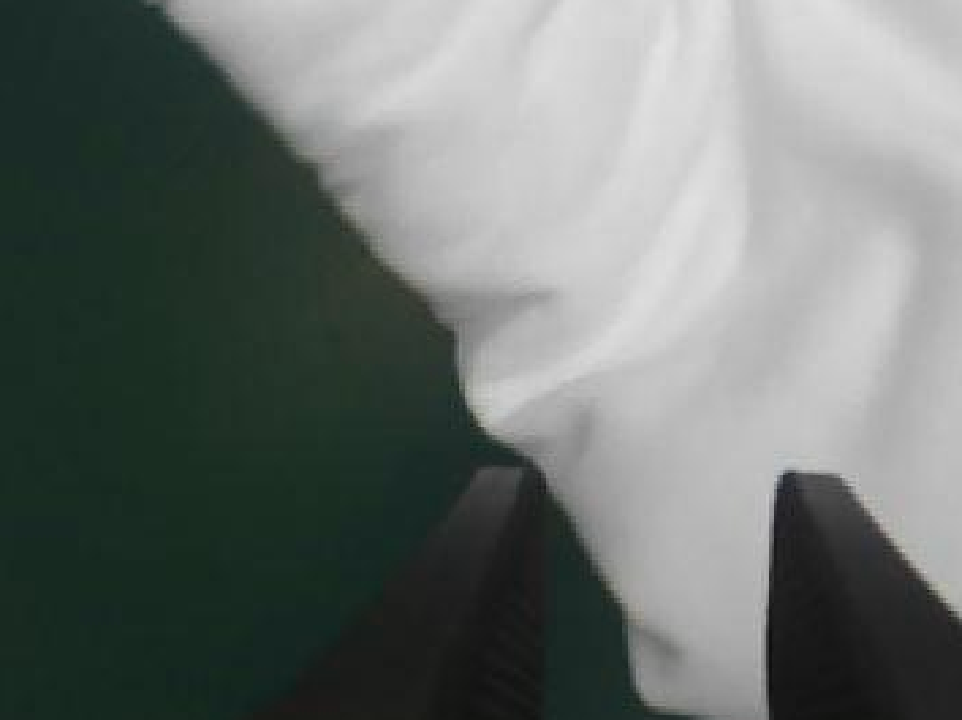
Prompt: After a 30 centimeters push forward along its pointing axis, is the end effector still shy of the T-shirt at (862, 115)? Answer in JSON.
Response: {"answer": false}

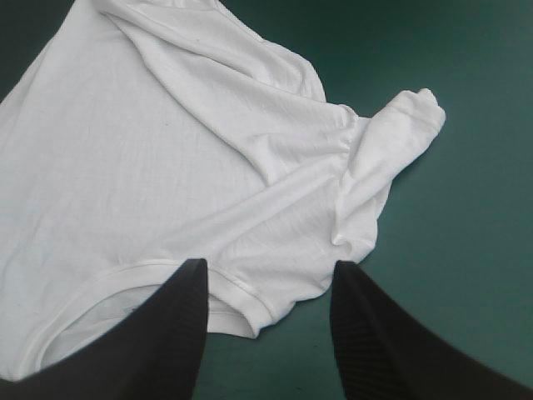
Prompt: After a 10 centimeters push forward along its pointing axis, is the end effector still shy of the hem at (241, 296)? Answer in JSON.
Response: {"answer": true}

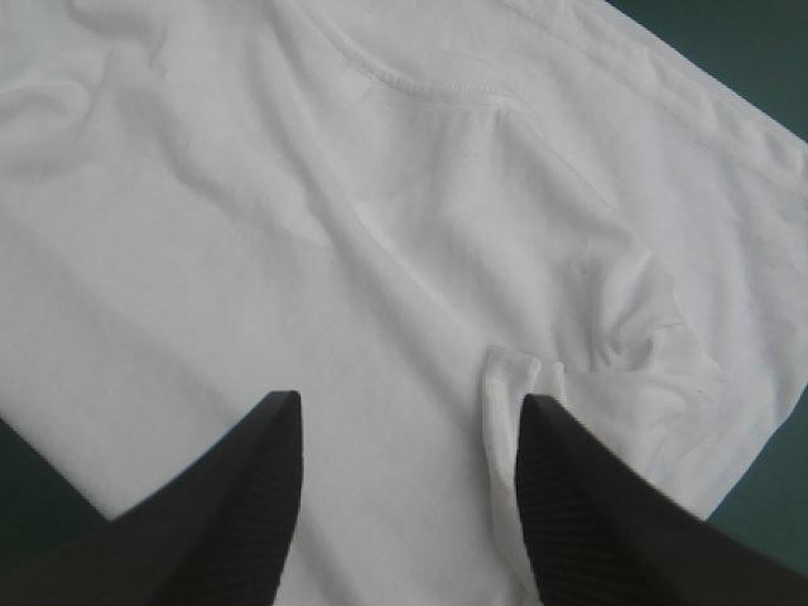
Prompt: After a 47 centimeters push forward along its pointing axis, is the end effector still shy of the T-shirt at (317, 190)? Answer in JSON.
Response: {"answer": false}

